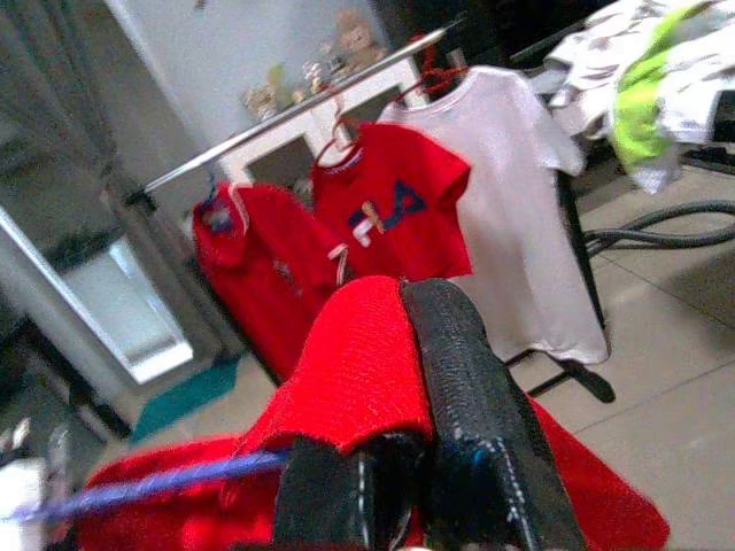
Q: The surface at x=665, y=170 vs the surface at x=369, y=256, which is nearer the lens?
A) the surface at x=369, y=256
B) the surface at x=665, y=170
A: B
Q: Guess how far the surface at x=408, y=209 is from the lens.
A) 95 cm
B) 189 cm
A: A
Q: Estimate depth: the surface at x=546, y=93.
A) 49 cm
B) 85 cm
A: B
